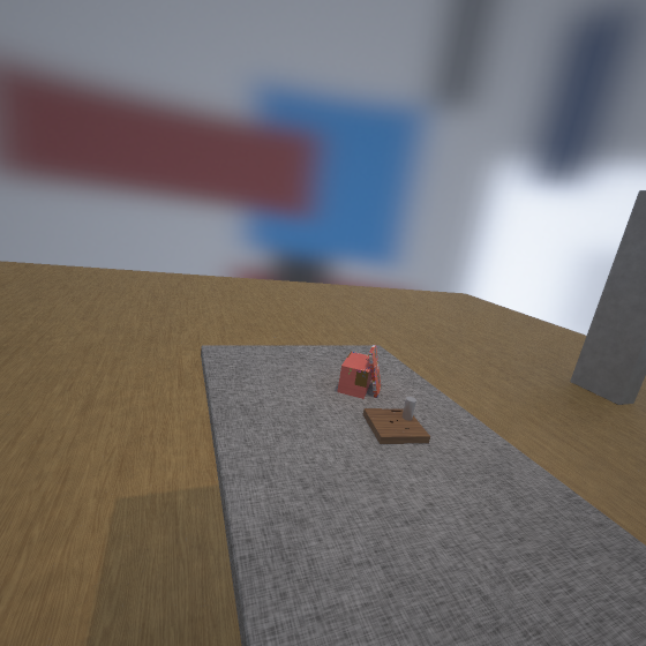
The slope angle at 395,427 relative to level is 1°.
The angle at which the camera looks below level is 16°.
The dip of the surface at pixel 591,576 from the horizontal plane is 0°.
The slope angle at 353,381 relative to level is 90°.
